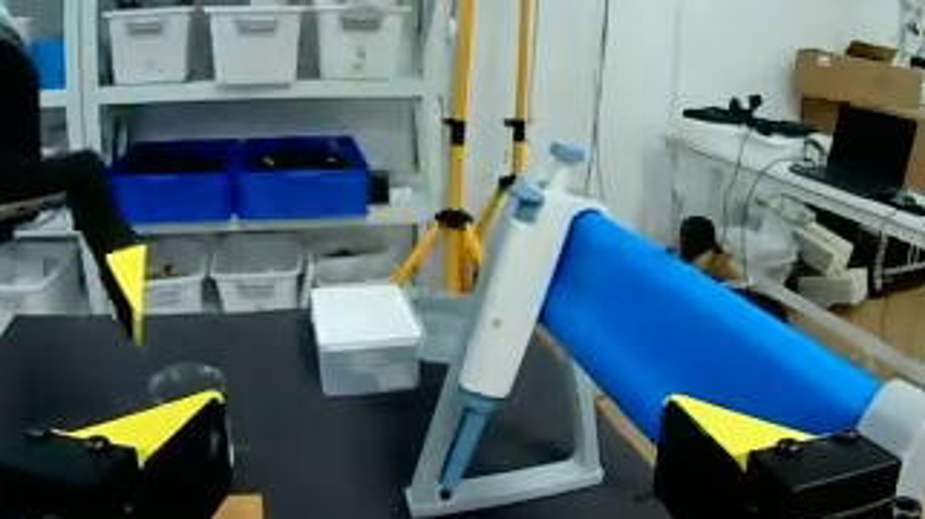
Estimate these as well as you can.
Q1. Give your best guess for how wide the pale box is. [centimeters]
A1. Close to 10.9cm.

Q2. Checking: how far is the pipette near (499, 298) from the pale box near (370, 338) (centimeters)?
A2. Straight line: 30.2cm.

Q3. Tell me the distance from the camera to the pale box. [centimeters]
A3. Maybe 58.6cm.

